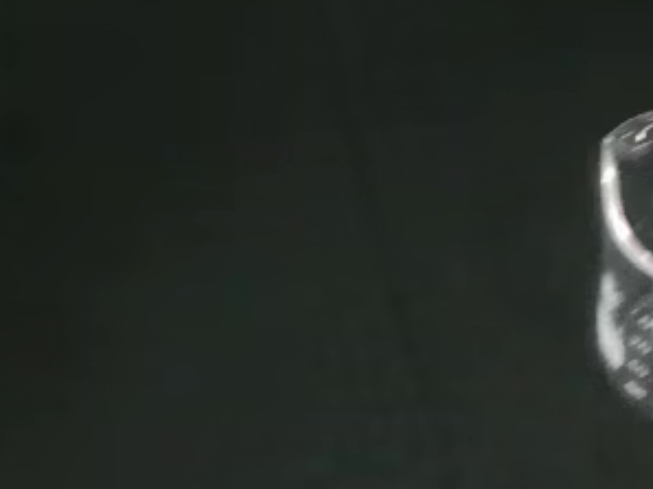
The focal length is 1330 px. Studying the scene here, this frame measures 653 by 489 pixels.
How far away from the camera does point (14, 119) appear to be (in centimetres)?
46.3

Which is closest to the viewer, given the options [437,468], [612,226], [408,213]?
[612,226]

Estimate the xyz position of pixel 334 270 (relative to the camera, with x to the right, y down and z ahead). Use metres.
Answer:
(0.002, 0.008, 0.412)

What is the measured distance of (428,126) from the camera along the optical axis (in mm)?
437

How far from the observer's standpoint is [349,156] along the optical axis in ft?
1.427

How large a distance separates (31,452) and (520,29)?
212mm

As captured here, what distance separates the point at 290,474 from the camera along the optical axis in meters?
0.377

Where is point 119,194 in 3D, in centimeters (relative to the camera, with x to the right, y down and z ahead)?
(-6.8, -1.7, 44.0)

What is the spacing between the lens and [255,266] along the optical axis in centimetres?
41.7

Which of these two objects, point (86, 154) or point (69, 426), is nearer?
point (69, 426)

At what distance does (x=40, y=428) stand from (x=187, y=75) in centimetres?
13.7

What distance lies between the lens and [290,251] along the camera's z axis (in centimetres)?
41.8

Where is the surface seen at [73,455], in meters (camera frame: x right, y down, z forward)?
(-0.074, 0.061, 0.389)

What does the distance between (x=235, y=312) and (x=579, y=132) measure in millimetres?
124

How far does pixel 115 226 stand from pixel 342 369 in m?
0.094

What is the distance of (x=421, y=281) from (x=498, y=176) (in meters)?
0.045

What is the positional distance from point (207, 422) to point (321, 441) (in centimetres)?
3.5

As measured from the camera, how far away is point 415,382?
387mm

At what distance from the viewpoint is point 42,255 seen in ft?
1.411

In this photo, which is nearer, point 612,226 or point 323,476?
point 612,226

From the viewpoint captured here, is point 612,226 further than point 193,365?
No

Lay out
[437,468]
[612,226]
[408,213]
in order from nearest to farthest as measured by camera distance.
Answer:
[612,226] < [437,468] < [408,213]

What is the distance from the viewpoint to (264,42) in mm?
467
